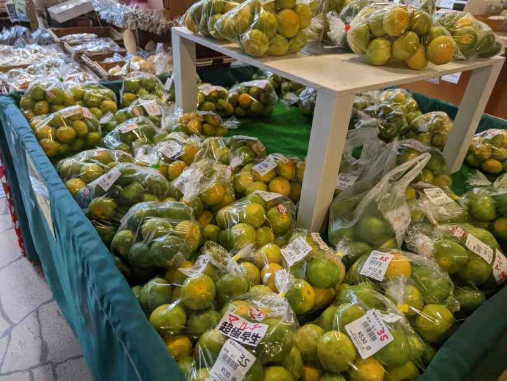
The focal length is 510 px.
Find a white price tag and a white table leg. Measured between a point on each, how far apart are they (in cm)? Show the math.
White price tag: pixel (241, 329), depth ≈ 71.3 cm
White table leg: pixel (324, 158), depth ≈ 87.2 cm
Gap across the image ≈ 28.7 cm
Depth gap = 87.2 − 71.3 = 15.9 cm
Straight-line distance = √(gap across the image² + depth gap²) = √(28.7² + 15.9²) = 32.8 cm
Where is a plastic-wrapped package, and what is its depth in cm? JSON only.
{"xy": [364, 338], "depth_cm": 71.5}
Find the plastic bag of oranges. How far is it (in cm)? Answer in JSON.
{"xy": [400, 37], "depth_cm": 90.3}
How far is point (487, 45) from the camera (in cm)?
106.2
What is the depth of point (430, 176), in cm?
111.9
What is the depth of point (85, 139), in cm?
123.5
